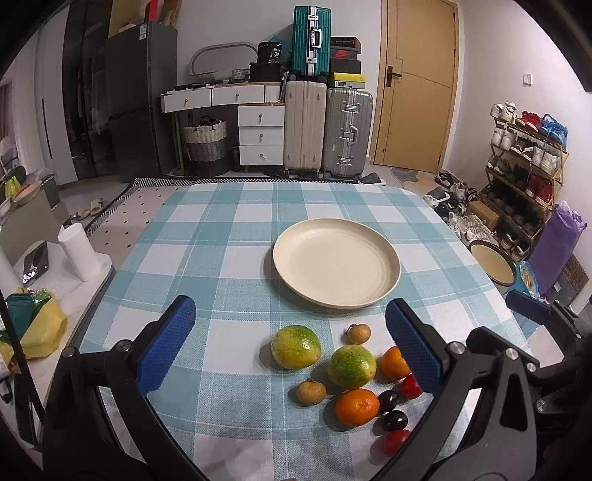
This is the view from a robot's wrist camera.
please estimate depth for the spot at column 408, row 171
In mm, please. 2126 millimeters
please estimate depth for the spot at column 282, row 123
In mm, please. 1540 millimeters
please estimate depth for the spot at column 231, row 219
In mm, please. 454 millimeters
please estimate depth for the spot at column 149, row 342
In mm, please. 68 millimeters
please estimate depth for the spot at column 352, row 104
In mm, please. 1410 millimeters
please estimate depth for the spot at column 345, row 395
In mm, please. 170 millimeters
